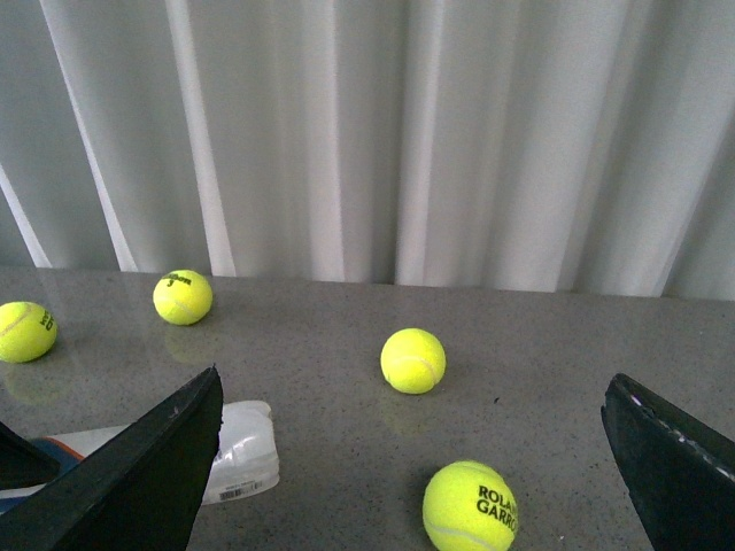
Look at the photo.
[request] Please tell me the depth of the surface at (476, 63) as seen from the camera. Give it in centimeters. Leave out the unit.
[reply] 52.9
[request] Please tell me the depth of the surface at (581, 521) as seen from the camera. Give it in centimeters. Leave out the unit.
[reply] 36.4
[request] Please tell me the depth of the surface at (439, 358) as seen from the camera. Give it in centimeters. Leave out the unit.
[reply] 46.3
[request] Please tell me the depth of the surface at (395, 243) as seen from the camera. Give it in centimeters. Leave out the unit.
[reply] 68.5
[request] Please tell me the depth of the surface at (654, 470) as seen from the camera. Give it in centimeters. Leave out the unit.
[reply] 8.4
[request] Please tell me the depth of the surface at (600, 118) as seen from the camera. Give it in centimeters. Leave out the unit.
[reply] 57.4
